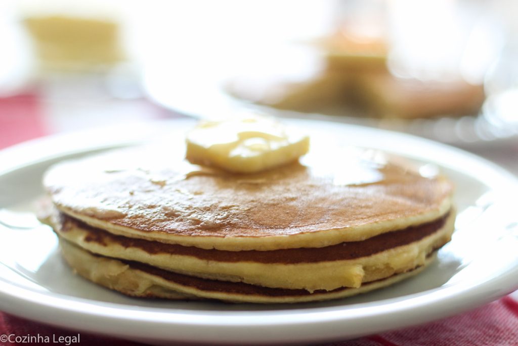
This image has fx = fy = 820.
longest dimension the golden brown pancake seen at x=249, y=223 Around 11.9 centimeters long.
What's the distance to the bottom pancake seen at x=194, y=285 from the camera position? The bottom pancake seen at x=194, y=285 sits about 23.2 centimeters away.
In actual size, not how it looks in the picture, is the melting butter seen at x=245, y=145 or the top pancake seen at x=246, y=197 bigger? The top pancake.
